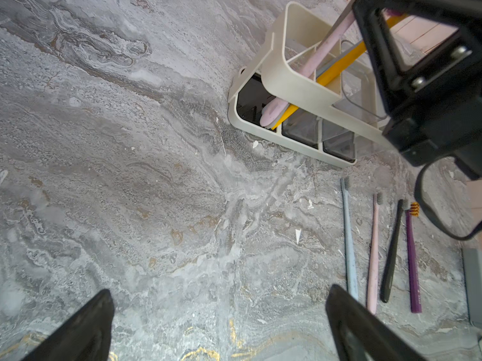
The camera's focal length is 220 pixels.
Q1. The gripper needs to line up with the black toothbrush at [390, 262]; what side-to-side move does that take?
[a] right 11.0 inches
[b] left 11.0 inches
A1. a

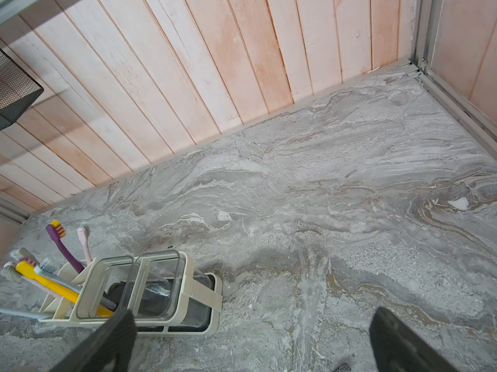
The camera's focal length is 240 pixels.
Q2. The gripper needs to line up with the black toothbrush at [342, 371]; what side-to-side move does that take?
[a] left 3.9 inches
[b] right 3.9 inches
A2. b

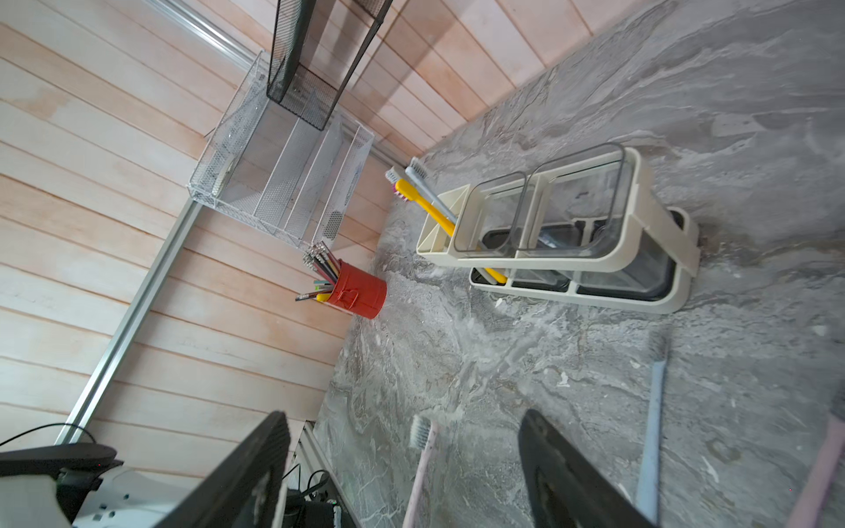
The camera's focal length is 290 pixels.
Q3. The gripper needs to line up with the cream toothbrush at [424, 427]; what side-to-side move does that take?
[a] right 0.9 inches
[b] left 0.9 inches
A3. a

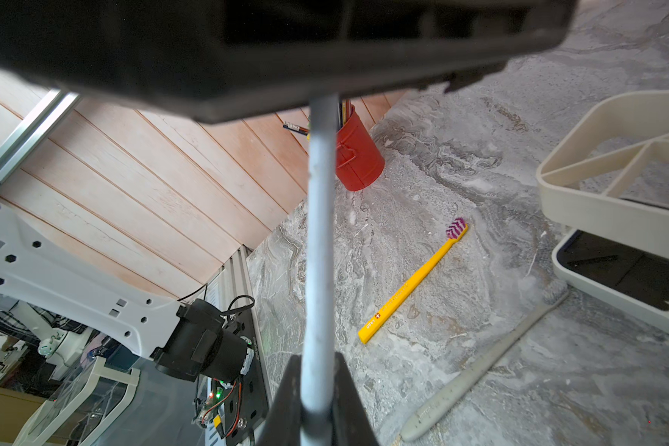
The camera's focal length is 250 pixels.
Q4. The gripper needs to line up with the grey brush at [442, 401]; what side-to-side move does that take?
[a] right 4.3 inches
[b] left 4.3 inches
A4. a

